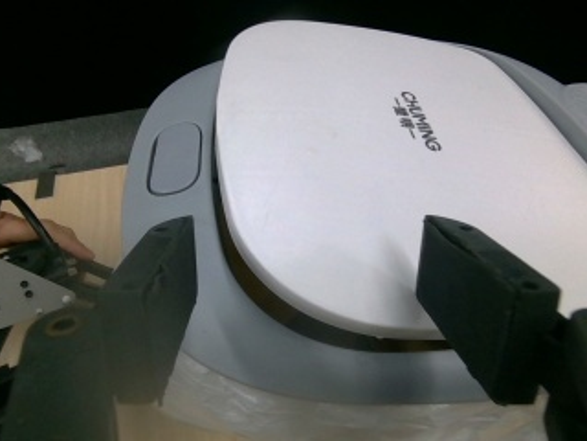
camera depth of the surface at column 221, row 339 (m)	0.12
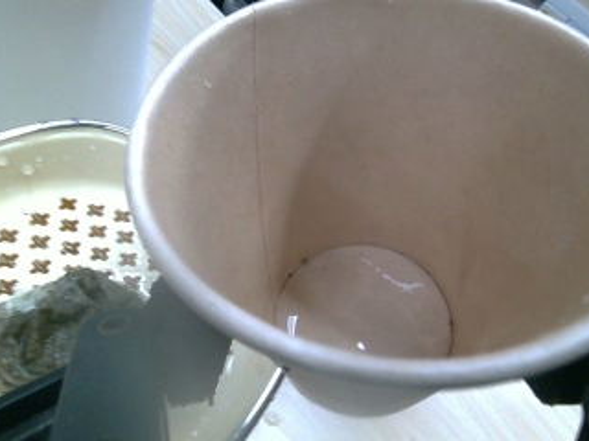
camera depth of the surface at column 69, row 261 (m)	0.17
